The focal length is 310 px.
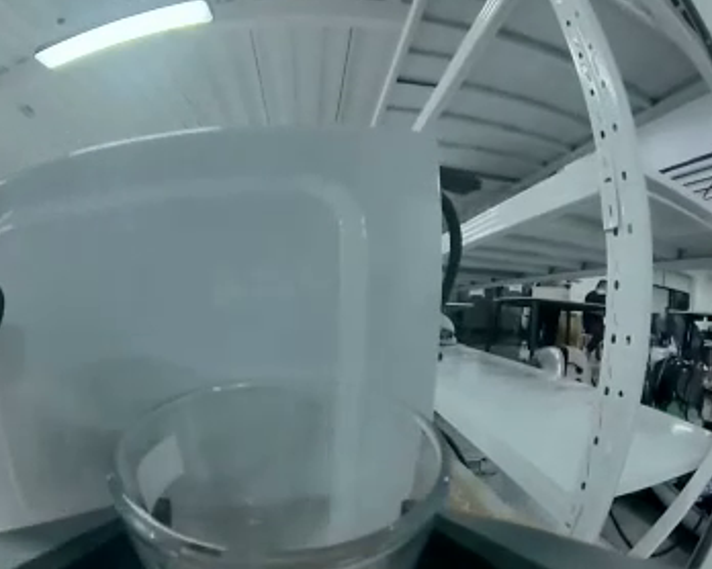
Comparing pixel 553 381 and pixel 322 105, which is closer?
pixel 553 381

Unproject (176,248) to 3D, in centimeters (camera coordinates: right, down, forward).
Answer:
(-7.6, -1.8, 12.1)

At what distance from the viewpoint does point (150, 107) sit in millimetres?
2501

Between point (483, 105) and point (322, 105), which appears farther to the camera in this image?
point (322, 105)

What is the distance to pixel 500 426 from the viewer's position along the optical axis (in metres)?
0.558

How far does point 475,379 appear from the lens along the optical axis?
0.982 meters

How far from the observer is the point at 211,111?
279.5 cm

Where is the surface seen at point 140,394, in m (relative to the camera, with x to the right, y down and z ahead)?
(-0.101, 0.048, 0.116)

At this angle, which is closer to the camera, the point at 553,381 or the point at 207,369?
the point at 207,369

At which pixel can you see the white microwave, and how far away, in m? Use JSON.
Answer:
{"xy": [195, 310], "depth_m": 0.122}

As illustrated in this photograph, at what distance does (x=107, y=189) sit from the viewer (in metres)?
0.116

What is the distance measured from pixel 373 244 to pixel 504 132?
1114 mm

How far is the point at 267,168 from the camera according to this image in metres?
0.128

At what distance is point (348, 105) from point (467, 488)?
131.94 inches

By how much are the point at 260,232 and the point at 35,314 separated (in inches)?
4.99

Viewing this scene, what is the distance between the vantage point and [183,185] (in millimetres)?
122

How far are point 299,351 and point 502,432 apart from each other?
552mm

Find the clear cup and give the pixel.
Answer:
[277,537]

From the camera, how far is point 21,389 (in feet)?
0.334
